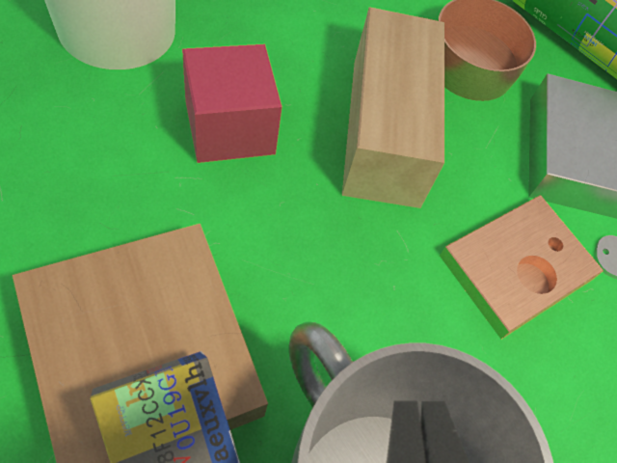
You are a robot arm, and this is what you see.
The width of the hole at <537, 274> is 2.2 centimeters.
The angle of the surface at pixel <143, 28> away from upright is 3 degrees.
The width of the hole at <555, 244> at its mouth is 0.9 centimeters.
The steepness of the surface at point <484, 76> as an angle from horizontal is 87 degrees.
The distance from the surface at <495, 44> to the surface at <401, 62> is 10.6 centimeters.
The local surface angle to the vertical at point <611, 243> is 90 degrees.
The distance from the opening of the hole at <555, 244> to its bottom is 0.9 centimeters.
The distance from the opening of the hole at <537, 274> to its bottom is 1.0 centimeters.
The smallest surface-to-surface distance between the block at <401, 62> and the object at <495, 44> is 0.5 centimeters.
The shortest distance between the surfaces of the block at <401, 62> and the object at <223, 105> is 3.8 centimeters.
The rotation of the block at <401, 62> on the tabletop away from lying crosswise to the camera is 84 degrees.
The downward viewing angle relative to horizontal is 60 degrees.
